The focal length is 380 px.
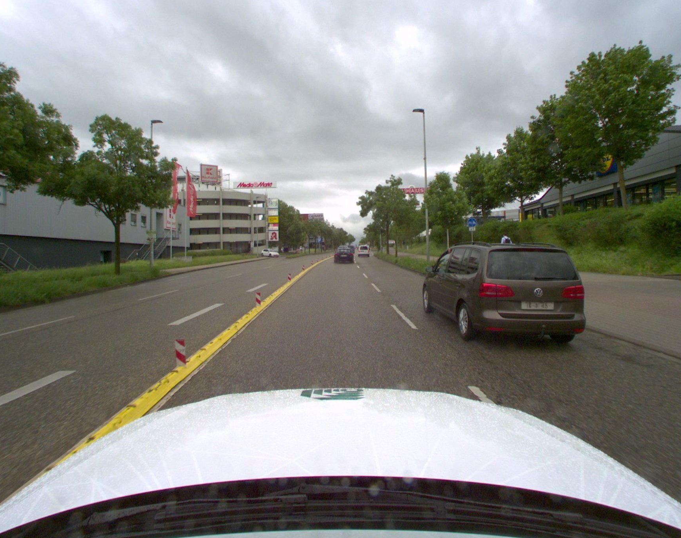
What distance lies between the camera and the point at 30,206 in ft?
101

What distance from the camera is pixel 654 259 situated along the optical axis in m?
16.3

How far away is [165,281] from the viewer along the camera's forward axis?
2031 cm

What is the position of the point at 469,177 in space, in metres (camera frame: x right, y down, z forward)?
(15.72, -11.23, 46.88)

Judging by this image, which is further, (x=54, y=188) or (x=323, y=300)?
(x=54, y=188)

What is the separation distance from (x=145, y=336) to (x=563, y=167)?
107ft

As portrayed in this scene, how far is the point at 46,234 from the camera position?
3277 centimetres

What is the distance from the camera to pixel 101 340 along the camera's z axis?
662 centimetres

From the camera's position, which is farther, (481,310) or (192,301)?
(192,301)

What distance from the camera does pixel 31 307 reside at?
1149cm

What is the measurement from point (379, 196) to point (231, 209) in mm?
40222

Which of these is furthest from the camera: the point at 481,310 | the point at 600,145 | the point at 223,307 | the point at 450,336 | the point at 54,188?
the point at 600,145

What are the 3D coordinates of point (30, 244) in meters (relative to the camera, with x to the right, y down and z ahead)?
(-26.17, -2.06, 31.18)

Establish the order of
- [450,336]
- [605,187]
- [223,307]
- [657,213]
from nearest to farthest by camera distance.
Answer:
[450,336], [223,307], [657,213], [605,187]

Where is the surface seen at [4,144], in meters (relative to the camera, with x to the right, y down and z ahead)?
(-9.11, -3.33, 9.82)

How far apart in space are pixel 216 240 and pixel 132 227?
2750cm

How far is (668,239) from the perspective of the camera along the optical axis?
16.8 metres

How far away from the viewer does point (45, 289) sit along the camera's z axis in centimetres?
1328

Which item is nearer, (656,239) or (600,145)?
(656,239)

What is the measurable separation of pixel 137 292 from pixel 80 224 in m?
29.3

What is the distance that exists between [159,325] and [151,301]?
191 inches

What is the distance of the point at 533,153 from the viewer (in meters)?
31.7

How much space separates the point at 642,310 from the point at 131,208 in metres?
21.3
